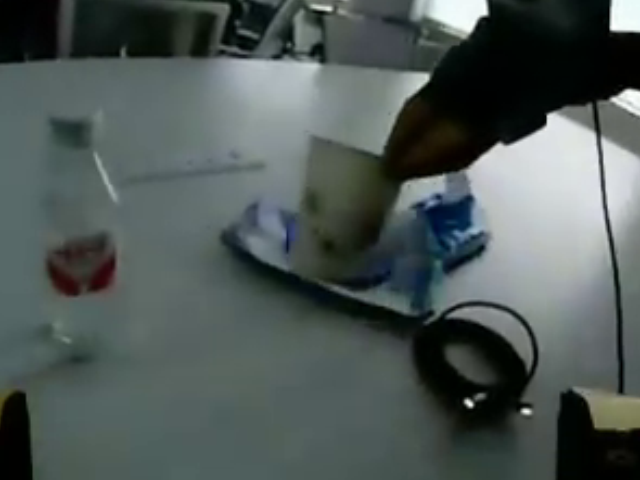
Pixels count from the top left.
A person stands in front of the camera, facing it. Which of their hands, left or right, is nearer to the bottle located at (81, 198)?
Right
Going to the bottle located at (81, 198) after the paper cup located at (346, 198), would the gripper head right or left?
Left
